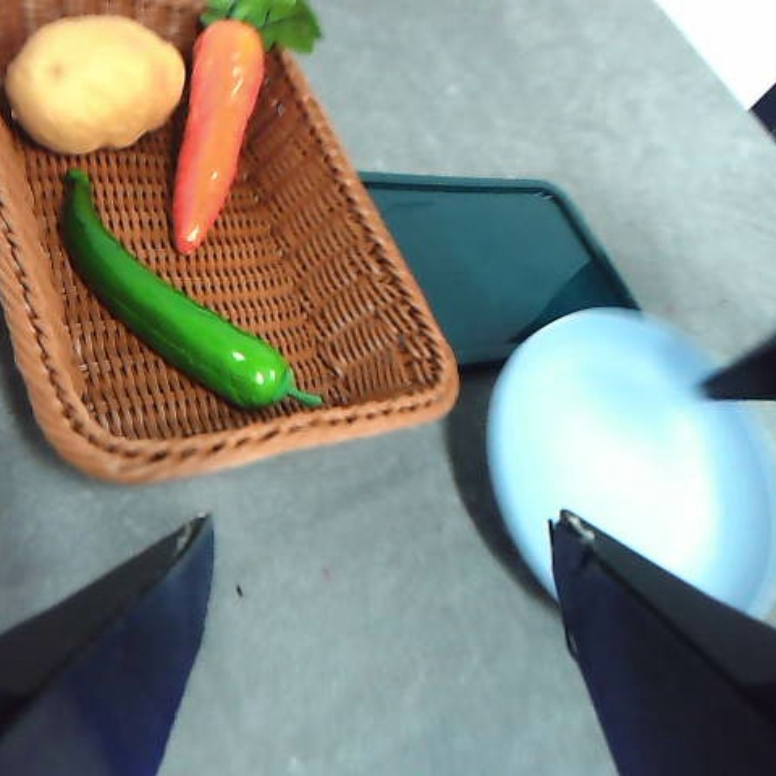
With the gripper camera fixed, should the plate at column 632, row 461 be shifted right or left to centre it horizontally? left
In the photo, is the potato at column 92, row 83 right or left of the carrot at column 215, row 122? left
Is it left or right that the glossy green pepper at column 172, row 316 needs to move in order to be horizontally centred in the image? right
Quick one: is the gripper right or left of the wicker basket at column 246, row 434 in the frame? right
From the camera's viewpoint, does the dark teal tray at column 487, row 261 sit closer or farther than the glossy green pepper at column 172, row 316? farther
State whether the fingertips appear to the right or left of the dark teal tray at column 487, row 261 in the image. left
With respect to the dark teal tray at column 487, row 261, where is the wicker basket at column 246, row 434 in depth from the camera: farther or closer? closer
